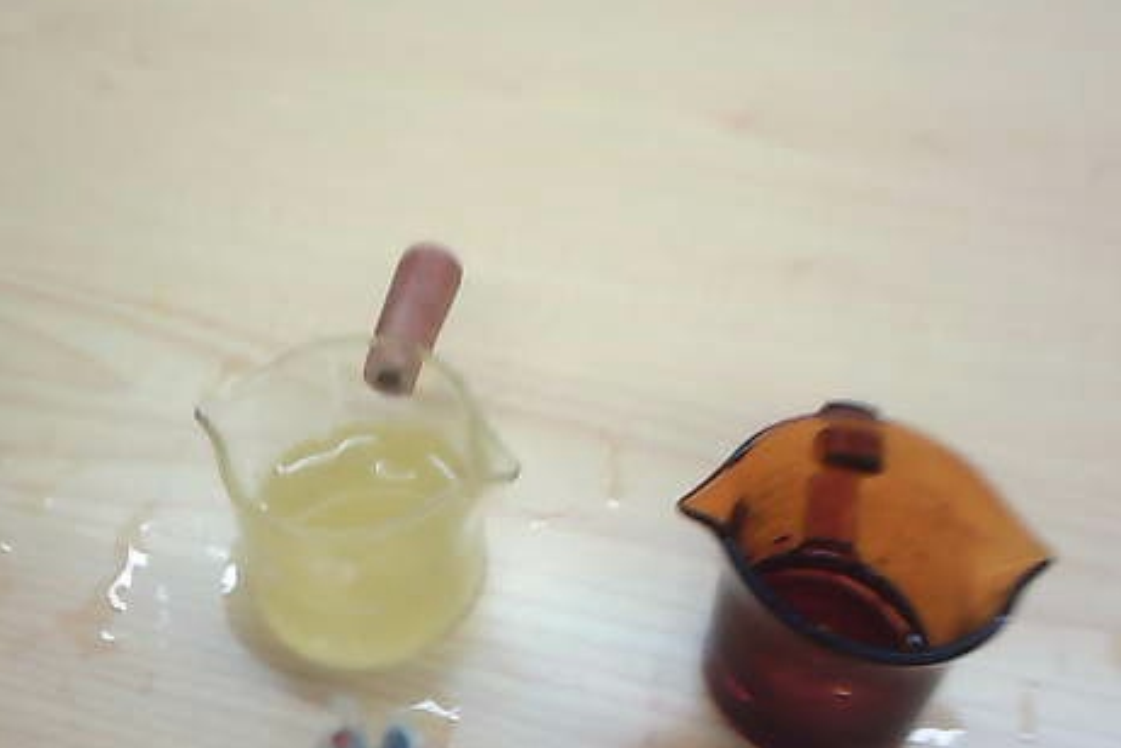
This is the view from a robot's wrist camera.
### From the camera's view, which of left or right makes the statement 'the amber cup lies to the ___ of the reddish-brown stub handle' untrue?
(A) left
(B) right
A

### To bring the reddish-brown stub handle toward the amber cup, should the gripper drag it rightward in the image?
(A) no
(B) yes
B

